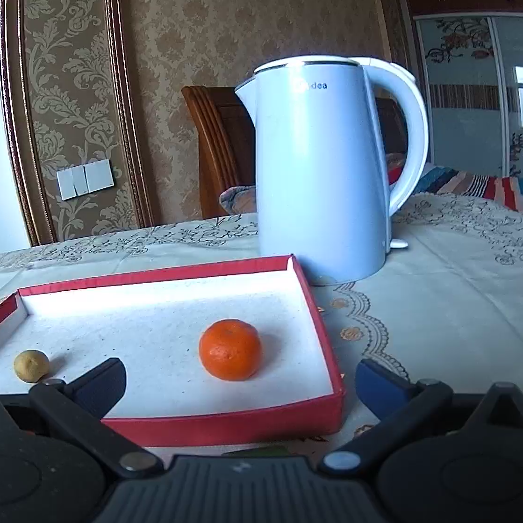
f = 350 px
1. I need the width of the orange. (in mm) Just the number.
42
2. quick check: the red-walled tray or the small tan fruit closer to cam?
red-walled tray
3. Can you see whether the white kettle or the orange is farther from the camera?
white kettle
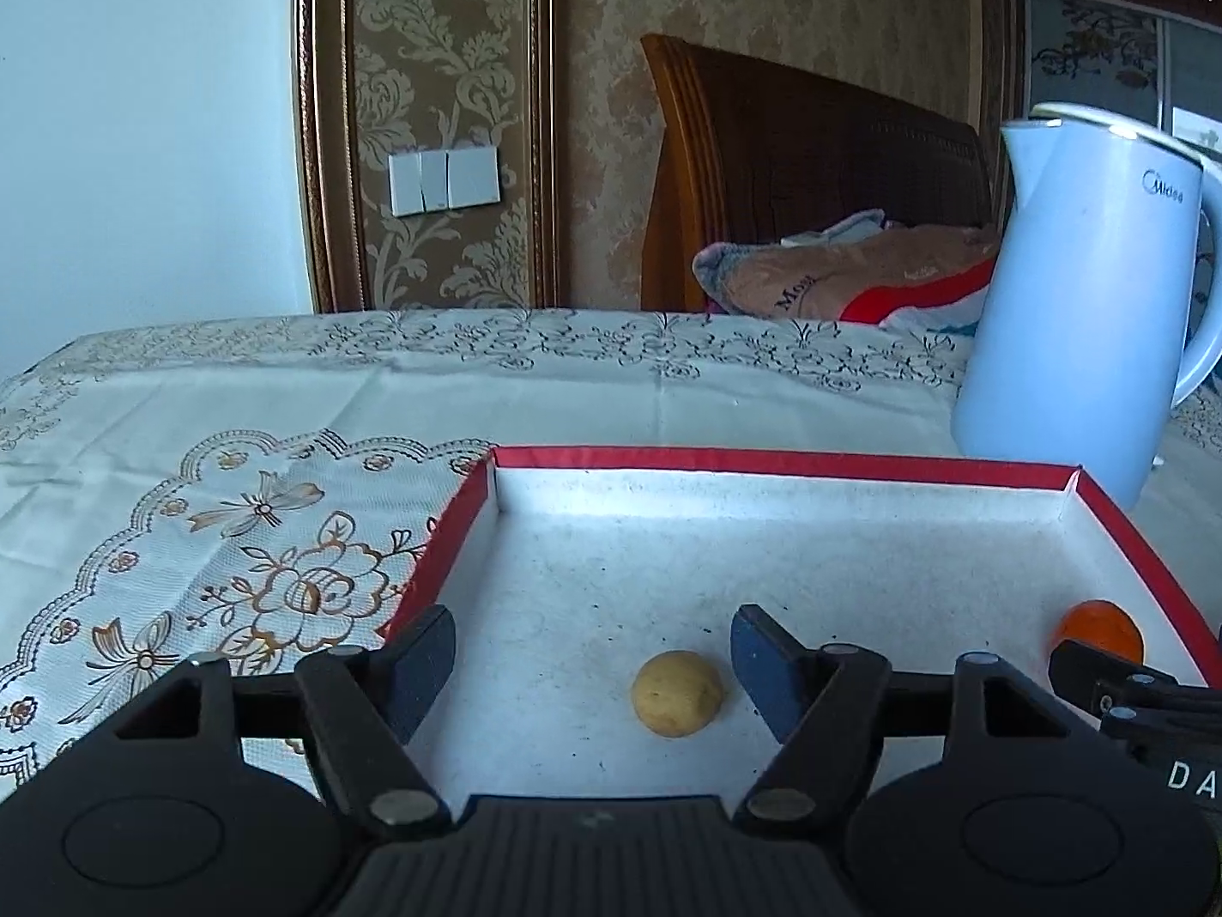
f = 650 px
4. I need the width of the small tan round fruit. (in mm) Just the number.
30
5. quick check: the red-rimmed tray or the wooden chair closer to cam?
red-rimmed tray
